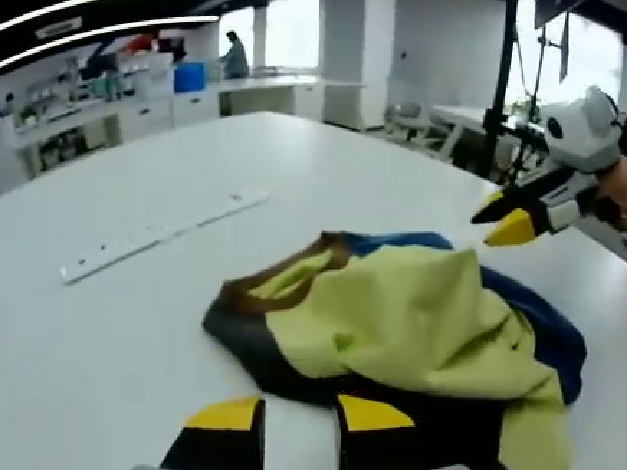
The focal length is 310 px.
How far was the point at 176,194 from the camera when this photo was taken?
0.45 m

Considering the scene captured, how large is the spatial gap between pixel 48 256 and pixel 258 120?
75.8 cm

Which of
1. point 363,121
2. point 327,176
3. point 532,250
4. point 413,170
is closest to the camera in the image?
point 532,250

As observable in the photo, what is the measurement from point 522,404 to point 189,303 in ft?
0.96

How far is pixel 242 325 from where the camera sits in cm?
21.8

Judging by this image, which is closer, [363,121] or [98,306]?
[98,306]

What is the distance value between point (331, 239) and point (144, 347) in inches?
8.44

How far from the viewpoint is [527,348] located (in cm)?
18.6

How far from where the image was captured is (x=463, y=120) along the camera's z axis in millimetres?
1744

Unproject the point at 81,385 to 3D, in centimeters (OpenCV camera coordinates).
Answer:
(-18.1, 11.2, 16.2)

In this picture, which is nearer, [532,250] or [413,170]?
[532,250]

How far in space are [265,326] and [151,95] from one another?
7.513 ft

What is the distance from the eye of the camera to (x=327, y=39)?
12.178 ft

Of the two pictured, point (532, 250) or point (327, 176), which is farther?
point (327, 176)

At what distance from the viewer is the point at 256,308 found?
0.786 ft

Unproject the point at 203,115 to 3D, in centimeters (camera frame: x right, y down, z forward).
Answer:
(-83.7, -95.3, 213.5)

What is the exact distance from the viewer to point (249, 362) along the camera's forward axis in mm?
195

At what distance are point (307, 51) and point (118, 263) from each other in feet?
17.38

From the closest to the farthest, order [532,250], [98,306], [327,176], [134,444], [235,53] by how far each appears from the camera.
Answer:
[134,444] → [98,306] → [532,250] → [327,176] → [235,53]

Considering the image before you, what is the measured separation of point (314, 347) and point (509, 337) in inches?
5.93

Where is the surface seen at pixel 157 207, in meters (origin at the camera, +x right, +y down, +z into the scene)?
(-0.230, -0.046, 0.409)

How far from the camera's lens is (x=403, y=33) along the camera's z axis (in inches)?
146.63

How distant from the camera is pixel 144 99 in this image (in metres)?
1.87
